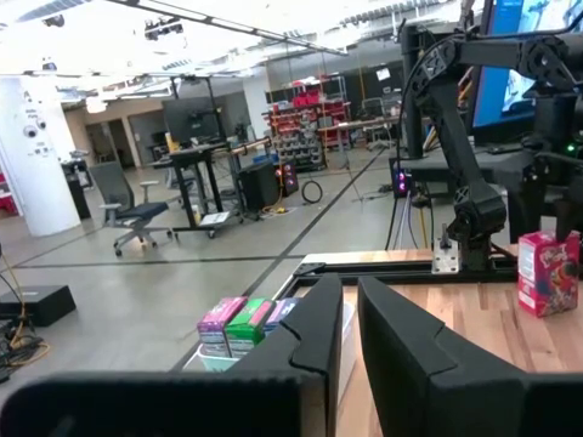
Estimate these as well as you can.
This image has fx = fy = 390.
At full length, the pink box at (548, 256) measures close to one hundred nineteen millimetres.
